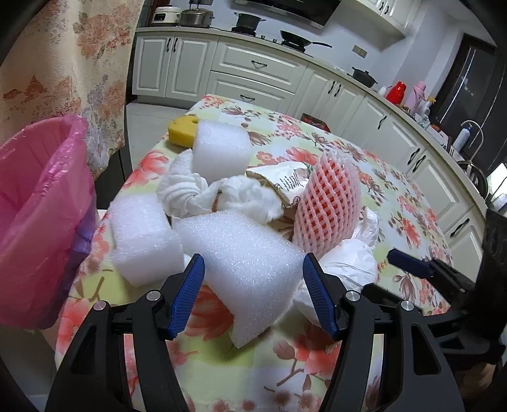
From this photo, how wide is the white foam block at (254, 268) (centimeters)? 6.0 cm.
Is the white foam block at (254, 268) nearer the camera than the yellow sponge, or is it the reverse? The white foam block.
